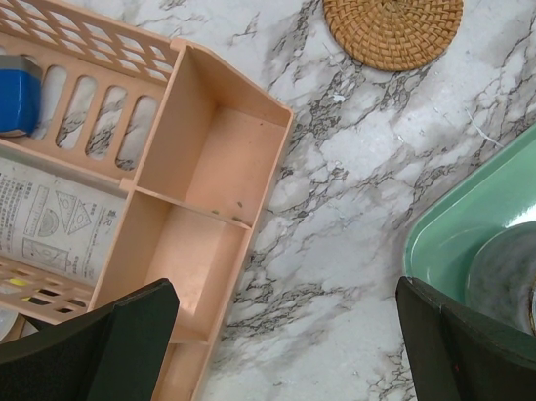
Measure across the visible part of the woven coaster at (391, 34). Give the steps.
Real size ≈ 9.3 cm
Edges: (333, 35), (454, 35)
Size in the image = 454 - 333 = 121 px
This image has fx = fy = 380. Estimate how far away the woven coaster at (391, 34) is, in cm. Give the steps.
Distance = focal length · real size / size in the image = 380 · 9.3 / 121 = 29.2 cm
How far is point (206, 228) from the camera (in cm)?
27.0
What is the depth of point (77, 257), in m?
0.270
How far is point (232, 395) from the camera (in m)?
0.287
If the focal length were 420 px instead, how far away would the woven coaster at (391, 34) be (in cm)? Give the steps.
Distance = focal length · real size / size in the image = 420 · 9.3 / 121 = 32.3 cm
